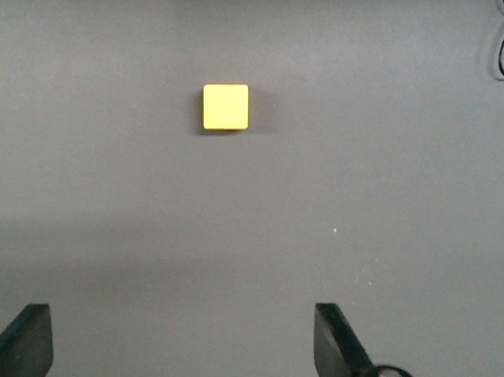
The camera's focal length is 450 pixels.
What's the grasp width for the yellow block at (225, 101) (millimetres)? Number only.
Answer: 48
